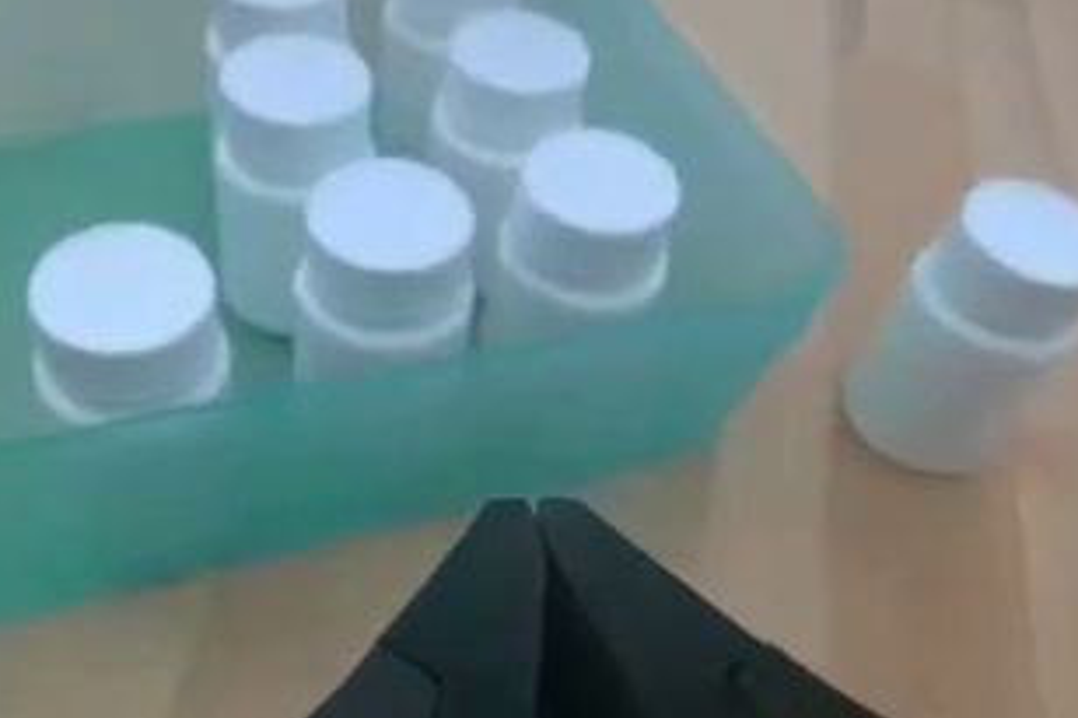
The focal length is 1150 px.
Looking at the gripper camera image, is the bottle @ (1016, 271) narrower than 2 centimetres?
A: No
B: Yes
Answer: A
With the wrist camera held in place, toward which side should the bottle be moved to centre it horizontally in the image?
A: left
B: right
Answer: A
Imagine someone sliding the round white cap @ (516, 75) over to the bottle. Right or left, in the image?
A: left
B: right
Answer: B
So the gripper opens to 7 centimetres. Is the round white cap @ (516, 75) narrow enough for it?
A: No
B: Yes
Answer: B
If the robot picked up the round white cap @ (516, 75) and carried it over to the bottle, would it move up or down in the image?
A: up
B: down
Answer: B
